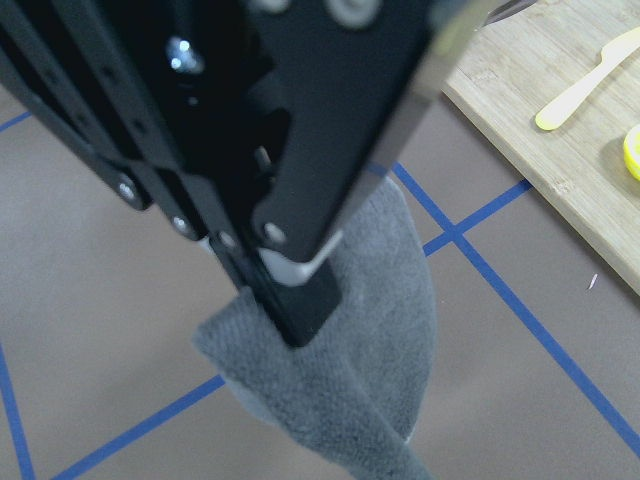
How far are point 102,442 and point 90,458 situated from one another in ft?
0.046

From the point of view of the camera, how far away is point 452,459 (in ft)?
1.058

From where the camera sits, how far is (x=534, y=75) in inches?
17.02

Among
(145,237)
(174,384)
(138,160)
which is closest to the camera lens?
(138,160)

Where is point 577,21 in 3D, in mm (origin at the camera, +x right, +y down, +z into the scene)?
(252, -213, 453)

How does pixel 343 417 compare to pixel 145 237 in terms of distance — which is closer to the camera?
pixel 343 417

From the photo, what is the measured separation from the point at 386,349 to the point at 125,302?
305mm

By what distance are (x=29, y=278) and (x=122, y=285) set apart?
98 millimetres

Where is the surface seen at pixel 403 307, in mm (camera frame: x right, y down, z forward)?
(33, 28, 186)

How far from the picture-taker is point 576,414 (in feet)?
1.059

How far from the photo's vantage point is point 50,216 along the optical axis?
0.465 m

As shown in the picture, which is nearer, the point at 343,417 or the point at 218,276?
the point at 343,417

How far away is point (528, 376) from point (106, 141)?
1.102ft

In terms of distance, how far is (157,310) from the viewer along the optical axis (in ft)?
1.326

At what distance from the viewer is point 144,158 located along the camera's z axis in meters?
0.094

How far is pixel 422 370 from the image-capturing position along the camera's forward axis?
0.204 metres

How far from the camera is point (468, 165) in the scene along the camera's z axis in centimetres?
41.9

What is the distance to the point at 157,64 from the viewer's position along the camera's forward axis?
0.237 ft

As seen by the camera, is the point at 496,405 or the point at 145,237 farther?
the point at 145,237

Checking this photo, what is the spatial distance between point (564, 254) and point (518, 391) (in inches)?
4.64

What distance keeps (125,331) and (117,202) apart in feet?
0.443

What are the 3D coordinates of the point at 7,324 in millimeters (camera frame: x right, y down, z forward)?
(-286, 78, 420)

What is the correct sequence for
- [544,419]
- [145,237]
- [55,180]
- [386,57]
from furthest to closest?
[55,180]
[145,237]
[544,419]
[386,57]
